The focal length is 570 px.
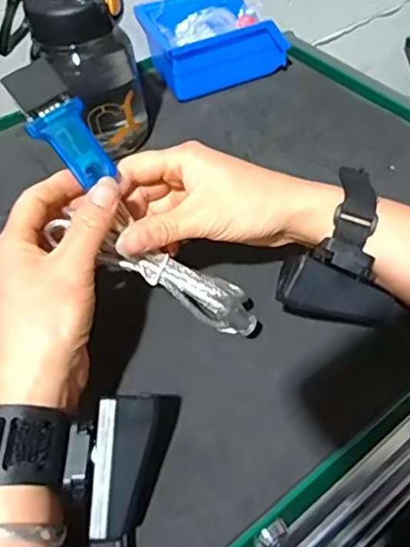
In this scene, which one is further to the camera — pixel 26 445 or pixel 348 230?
pixel 348 230

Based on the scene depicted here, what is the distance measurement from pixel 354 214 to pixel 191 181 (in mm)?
108

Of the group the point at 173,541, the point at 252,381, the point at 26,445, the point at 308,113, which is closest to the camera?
the point at 26,445

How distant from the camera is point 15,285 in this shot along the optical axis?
31.9cm

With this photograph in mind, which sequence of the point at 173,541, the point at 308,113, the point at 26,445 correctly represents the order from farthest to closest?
the point at 308,113
the point at 173,541
the point at 26,445

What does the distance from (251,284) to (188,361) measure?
7.9 centimetres

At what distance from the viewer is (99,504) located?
306mm

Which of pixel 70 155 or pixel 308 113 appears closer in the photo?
pixel 70 155

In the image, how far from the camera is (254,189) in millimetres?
354

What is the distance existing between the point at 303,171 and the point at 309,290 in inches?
8.36

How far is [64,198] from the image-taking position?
372 millimetres

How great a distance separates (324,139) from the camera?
1.793ft

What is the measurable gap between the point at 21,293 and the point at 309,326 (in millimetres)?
196

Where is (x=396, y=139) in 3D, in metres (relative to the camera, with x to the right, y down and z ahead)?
(0.188, -0.131, 0.528)

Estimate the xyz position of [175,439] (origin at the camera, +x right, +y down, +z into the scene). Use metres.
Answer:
(-0.016, 0.101, 0.369)

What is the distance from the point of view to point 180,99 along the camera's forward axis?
0.599 m

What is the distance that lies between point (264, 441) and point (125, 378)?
10.4 centimetres

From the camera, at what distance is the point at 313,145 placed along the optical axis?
54.4 cm

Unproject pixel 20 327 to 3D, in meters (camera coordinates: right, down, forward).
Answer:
(-0.093, 0.026, 0.307)

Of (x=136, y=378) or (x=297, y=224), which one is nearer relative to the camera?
(x=297, y=224)

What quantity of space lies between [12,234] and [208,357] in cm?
15.5

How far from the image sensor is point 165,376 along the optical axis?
15.78 inches

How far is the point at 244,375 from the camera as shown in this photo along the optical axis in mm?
396
